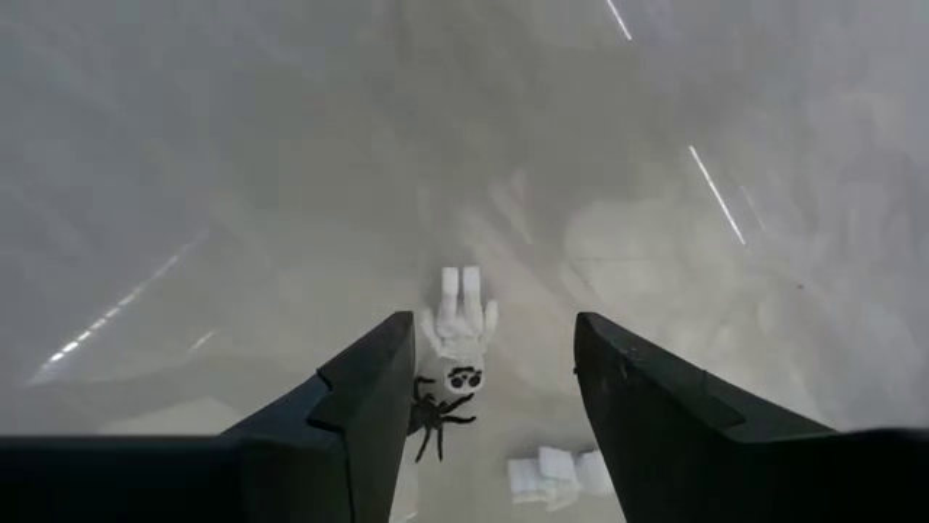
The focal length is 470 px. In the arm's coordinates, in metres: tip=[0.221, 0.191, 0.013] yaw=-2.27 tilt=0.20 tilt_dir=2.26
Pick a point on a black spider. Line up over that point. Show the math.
Black spider: at (427, 413)
Spot straight below the gripper: (504, 297)
Offset right in the picture ≈ -0.022 m
Offset up in the picture ≈ -0.039 m
Picture right, in the arm's axes = (cos(yaw), sin(yaw)) = (cos(-2.27), sin(-2.27)) = (-0.644, -0.765)
Picture up, in the arm's axes = (-sin(yaw), cos(yaw)) = (0.765, -0.644)
Move = offset right × picture right + offset up × picture up = -0.022 × (-0.644, -0.765) + (-0.039) × (0.765, -0.644) = (-0.016, 0.042) m
Goal = tip + move = (0.221, 0.191) + (-0.016, 0.042) = (0.205, 0.233) m
Length of the move = √((-0.016)² + 0.042²) = 0.045 m
Lined up to begin with (within 0.02 m)? 0.045 ≥ 0.02, so no
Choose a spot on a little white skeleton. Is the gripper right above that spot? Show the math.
Little white skeleton: at (459, 329)
Spot straight below the gripper: (504, 297)
Offset right in the picture ≈ -0.012 m
Offset up in the picture ≈ -0.009 m
Picture right, in the arm's axes = (cos(yaw), sin(yaw)) = (cos(-2.27), sin(-2.27)) = (-0.644, -0.765)
Picture up, in the arm's axes = (-sin(yaw), cos(yaw)) = (0.765, -0.644)
Move = offset right × picture right + offset up × picture up = -0.012 × (-0.644, -0.765) + (-0.009) × (0.765, -0.644) = (0.001, 0.015) m
Goal = tip + move = (0.221, 0.191) + (0.001, 0.015) = (0.222, 0.206) m
Length of the move = √(0.001² + 0.015²) = 0.015 m
Lined up (within 0.02 m)? 0.015 < 0.02, so yes
